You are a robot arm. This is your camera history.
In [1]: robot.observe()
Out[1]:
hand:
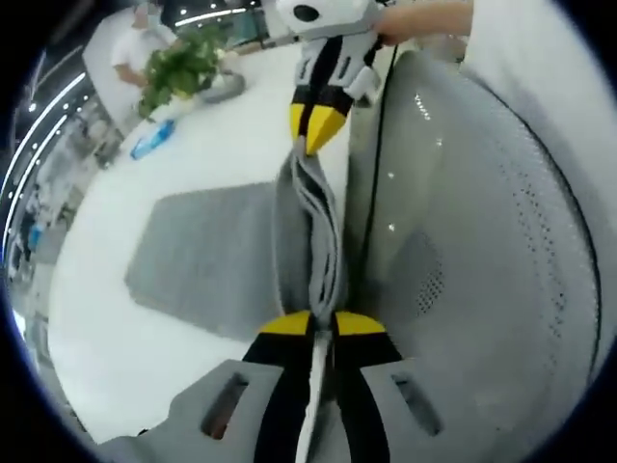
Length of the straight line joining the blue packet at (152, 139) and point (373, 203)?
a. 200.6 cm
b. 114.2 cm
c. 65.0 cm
c.
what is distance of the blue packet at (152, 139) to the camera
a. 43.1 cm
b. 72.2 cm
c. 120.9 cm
a.
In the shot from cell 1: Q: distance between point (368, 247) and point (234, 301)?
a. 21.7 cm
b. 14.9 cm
b.
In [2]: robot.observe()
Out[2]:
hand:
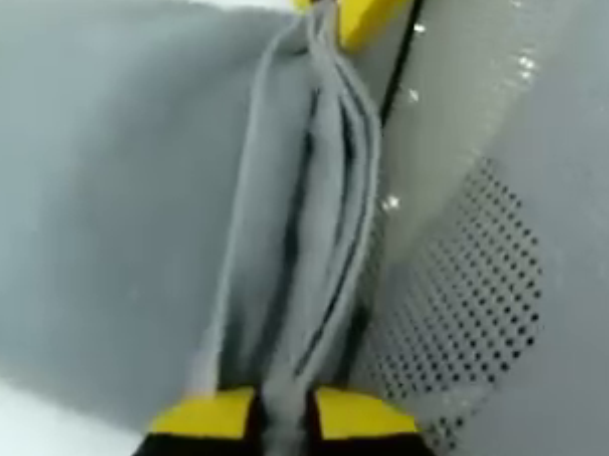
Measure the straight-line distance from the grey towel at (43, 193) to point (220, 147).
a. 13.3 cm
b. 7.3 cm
b.
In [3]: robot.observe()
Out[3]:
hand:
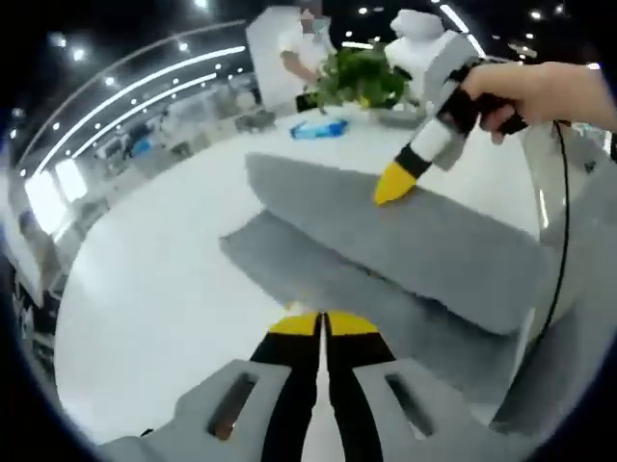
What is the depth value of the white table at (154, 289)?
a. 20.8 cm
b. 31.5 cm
a.
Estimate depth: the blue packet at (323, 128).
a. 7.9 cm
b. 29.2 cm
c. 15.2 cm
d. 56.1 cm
d.
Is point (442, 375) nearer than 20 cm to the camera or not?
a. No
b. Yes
b.
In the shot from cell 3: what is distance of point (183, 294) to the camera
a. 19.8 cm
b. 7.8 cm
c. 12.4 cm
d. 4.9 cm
a.
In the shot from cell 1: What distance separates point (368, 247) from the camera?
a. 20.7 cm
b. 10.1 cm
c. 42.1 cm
a.
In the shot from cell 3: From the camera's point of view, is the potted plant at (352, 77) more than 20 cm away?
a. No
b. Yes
b.
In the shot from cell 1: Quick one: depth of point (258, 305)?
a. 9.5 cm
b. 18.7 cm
b.
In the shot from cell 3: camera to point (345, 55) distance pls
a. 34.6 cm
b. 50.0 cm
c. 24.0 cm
b.
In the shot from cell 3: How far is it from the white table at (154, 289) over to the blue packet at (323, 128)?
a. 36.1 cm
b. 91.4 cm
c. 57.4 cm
c.
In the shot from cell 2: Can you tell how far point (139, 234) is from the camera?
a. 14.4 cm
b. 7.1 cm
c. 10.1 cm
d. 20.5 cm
a.
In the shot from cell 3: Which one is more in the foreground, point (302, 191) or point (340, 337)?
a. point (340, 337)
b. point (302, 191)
a.
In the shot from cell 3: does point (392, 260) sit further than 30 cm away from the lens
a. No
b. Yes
a.
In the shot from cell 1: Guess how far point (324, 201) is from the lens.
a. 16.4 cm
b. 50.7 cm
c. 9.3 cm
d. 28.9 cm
a.
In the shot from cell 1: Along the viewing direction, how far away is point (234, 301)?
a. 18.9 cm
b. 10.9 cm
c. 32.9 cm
a.
